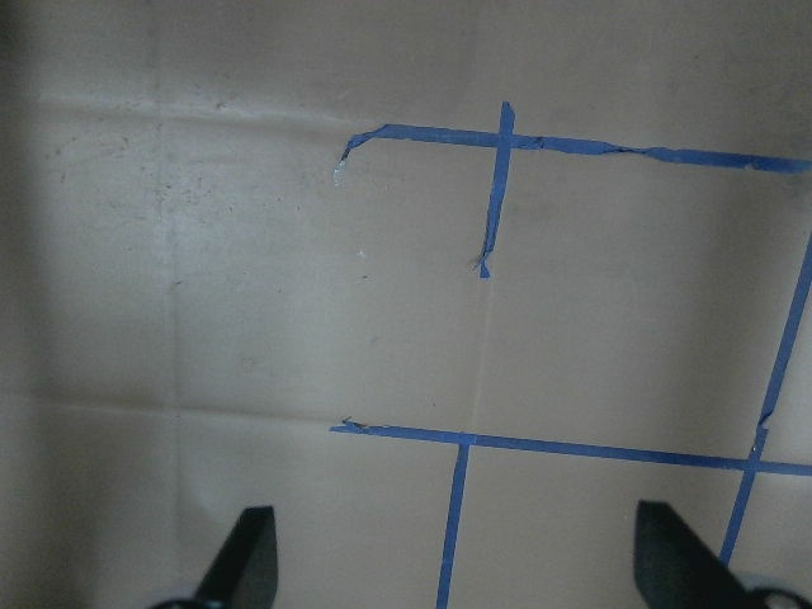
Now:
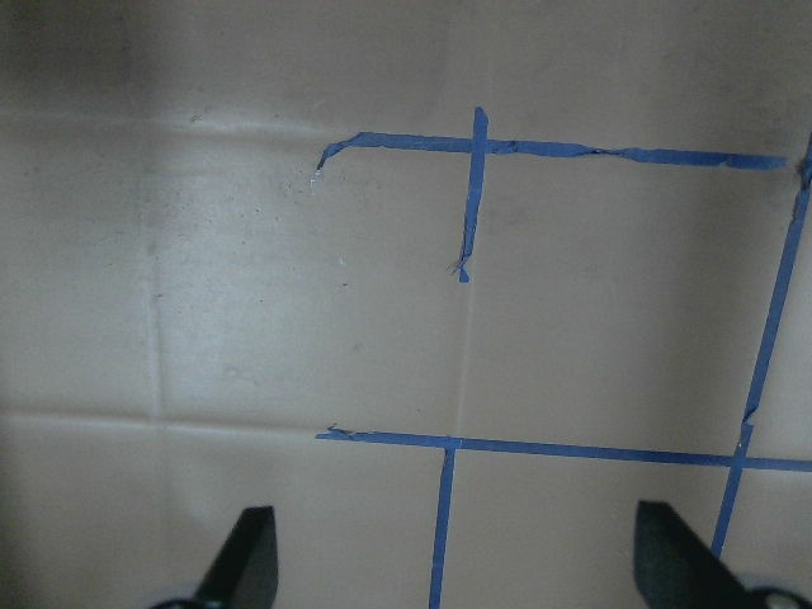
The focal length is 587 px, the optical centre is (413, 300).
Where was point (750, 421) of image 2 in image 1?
[765, 425]
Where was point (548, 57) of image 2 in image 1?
[578, 54]
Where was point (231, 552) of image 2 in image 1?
on the gripper
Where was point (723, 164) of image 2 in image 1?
[749, 166]
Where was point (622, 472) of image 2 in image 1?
[635, 473]
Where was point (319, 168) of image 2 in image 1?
[343, 158]
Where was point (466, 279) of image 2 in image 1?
[486, 275]
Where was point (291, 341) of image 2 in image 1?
[308, 333]
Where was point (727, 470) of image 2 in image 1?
[741, 473]
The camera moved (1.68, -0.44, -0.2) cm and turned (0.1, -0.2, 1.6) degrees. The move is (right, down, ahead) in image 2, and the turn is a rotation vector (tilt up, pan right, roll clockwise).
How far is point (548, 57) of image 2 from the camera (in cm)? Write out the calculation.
Match in image 1: (578, 54)
Lens distortion: small
With the camera's turn undone = (578, 54) rotated by (-0.1, 0.2, -1.6) degrees = (573, 50)
Shift in x = 573 − 548 = 25 px
Pixels from centre = 573 − 413 = 160 px
Depth = (focal length × move right − pixels from centre × move ahead) ÷ shift = (587 × 1.68 − 160 × (-0.2)) ÷ 25 = (986.16 − (-32)) ÷ 25 = 1018.16 ÷ 25 = 40.7 cm
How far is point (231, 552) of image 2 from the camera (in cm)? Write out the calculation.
Match in image 1: it moves with the camera, so can't triangulate
Estimated depth ≈ 12.1 cm
